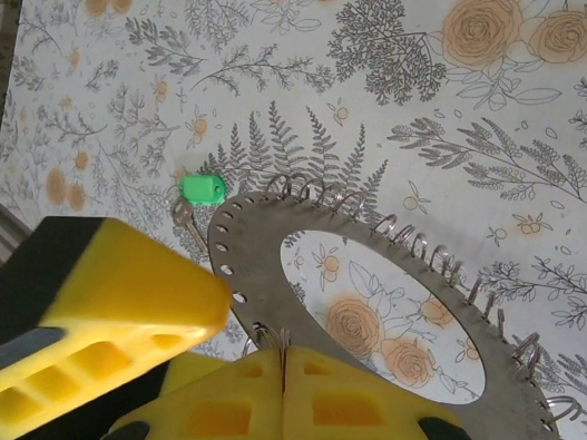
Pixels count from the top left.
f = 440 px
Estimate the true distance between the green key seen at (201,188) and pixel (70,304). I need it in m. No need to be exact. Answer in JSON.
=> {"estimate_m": 0.26}
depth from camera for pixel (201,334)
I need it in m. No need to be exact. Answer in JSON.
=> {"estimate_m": 0.10}
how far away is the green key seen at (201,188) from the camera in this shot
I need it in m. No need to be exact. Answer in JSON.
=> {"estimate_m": 0.35}
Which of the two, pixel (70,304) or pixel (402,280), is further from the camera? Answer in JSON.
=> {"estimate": "pixel (402,280)"}
